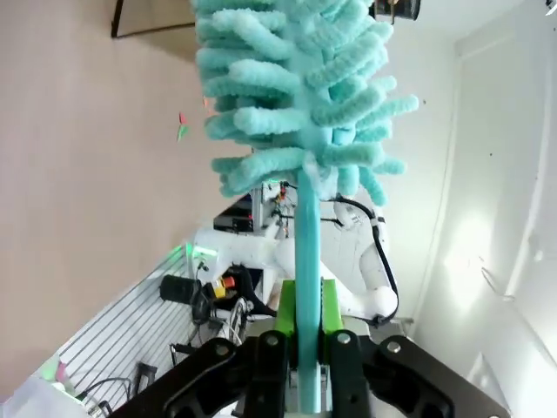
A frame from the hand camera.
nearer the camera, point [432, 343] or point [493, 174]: point [493, 174]
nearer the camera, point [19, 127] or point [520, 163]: point [19, 127]
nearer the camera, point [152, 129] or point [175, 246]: point [152, 129]
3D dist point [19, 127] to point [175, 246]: 435 mm
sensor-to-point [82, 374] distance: 494 mm
